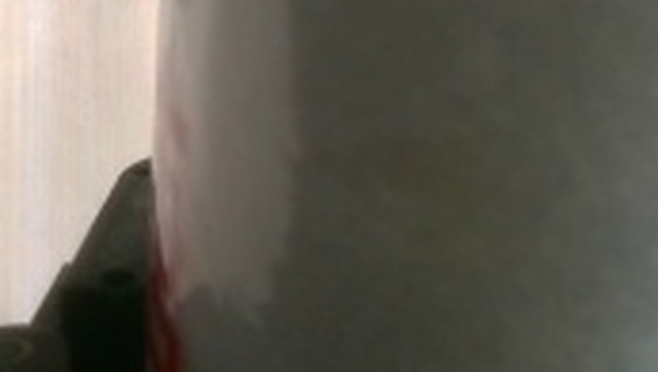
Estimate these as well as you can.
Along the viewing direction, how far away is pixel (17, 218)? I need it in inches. Somewhere near 7.8 inches.
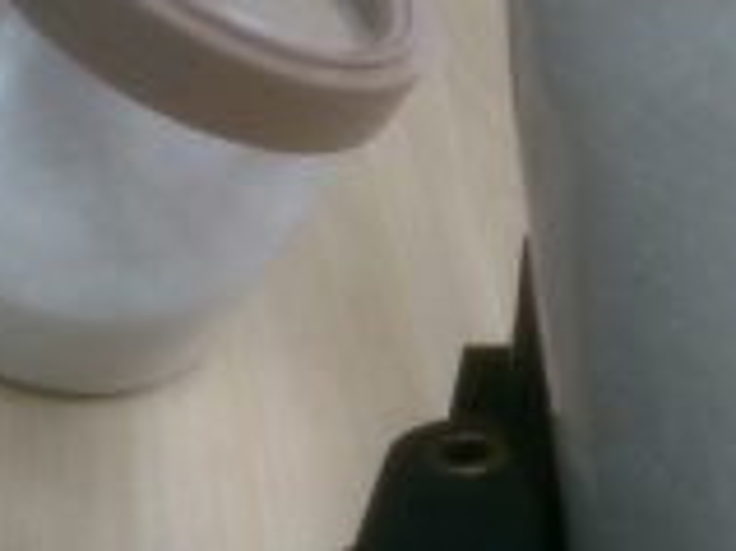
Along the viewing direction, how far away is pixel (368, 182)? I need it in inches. Somewhere near 12.6 inches.
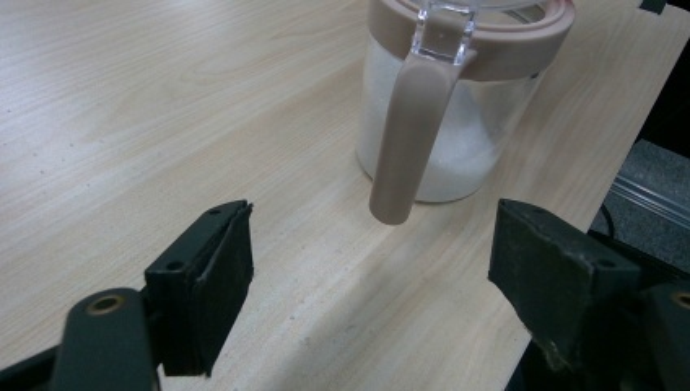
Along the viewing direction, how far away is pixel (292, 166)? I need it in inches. Somewhere near 8.0 inches.
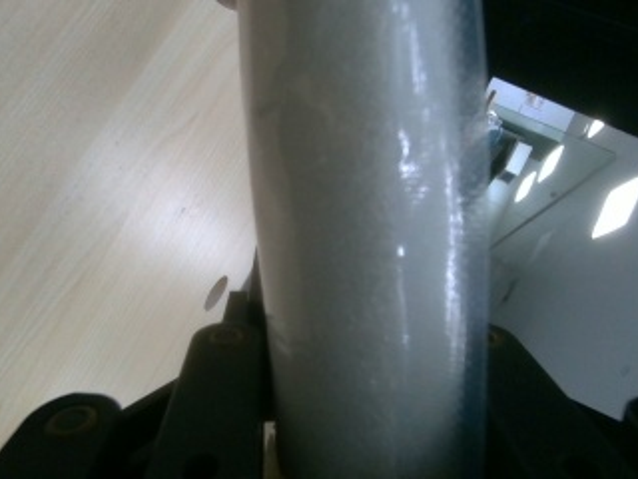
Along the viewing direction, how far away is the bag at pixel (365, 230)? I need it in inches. Somewhere near 2.4 inches.
